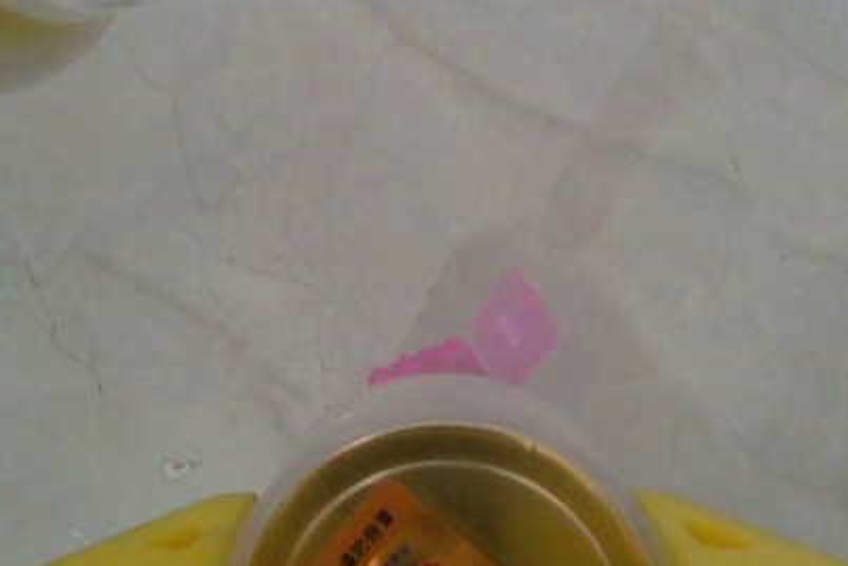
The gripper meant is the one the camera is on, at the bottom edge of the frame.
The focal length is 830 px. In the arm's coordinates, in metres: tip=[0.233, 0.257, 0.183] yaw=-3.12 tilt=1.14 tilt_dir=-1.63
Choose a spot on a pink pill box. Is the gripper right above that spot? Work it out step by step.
Pink pill box: at (509, 326)
Going straight down, the gripper lands at: (391, 548)
Error right in the picture ≈ 0.077 m
Error up in the picture ≈ 0.140 m
Picture right, in the arm's axes = (cos(yaw), sin(yaw)) = (cos(-3.12), sin(-3.12)) = (-1.000, -0.022)
Picture up, in the arm's axes = (-sin(yaw), cos(yaw)) = (0.022, -1.000)
Move = error right × picture right + error up × picture up = 0.077 × (-1.000, -0.022) + 0.140 × (0.022, -1.000) = (-0.074, -0.142) m
New position = tip + move = (0.233, 0.257) + (-0.074, -0.142) = (0.159, 0.115) m
Length of the move = √((-0.074)² + (-0.142)²) = 0.160 m
Lined up (within 0.02 m)? 0.160 ≥ 0.02, so no
